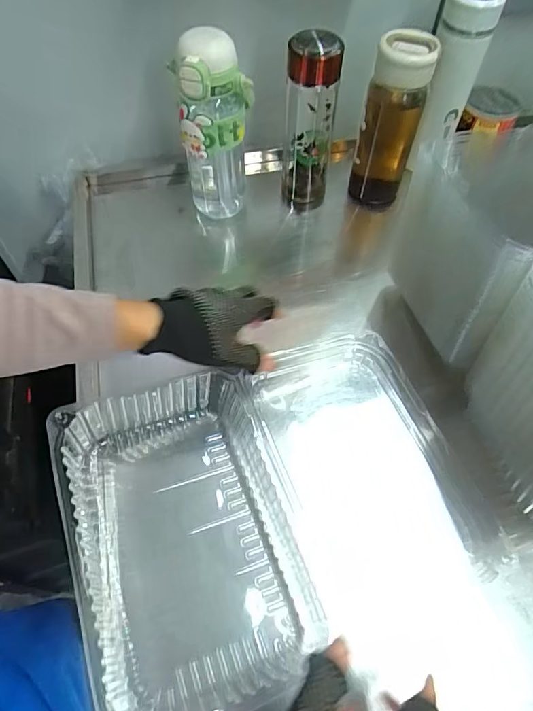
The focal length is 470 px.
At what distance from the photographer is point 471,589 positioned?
1.368ft

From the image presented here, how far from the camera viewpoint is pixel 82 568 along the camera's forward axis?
1.154ft

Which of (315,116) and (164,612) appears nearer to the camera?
(164,612)

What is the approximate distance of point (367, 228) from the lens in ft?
2.567

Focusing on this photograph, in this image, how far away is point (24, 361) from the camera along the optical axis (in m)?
0.378

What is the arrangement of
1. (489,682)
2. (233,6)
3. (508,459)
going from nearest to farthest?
1. (489,682)
2. (508,459)
3. (233,6)

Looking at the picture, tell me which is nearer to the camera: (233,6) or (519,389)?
(519,389)

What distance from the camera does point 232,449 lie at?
1.575 feet

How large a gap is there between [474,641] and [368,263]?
58.5 centimetres

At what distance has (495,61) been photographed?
693 mm

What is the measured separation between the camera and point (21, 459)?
683mm

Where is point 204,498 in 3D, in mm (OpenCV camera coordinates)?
(-60, 139, 452)

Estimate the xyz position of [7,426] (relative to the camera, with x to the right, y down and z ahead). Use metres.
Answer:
(-0.364, 0.100, 0.654)

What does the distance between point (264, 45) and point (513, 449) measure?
0.579 meters

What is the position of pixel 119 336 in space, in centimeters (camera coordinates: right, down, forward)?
(-12.2, -1.5, 38.5)

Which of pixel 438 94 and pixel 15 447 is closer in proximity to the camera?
pixel 438 94

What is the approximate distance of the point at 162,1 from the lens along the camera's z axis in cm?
50.7

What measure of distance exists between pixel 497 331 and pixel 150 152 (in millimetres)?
572

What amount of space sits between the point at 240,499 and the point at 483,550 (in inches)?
9.09

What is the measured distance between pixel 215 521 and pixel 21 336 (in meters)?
0.236

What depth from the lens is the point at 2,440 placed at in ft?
2.102

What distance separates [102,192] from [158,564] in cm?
54.5

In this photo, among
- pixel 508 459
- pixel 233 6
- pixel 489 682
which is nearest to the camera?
pixel 489 682
